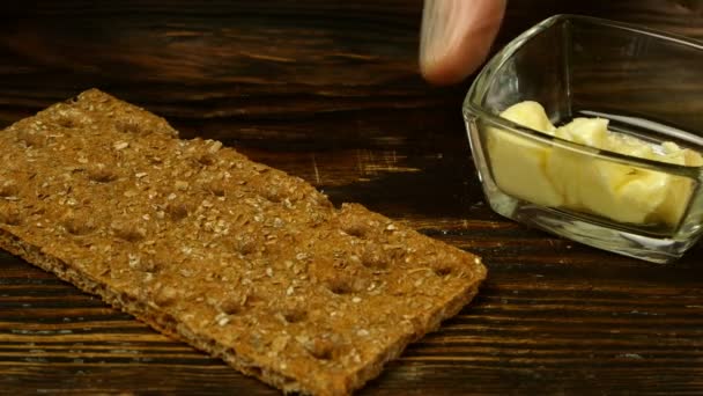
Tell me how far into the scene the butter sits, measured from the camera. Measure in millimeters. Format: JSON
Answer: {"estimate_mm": 470}
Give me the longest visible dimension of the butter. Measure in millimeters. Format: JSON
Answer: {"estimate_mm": 53}
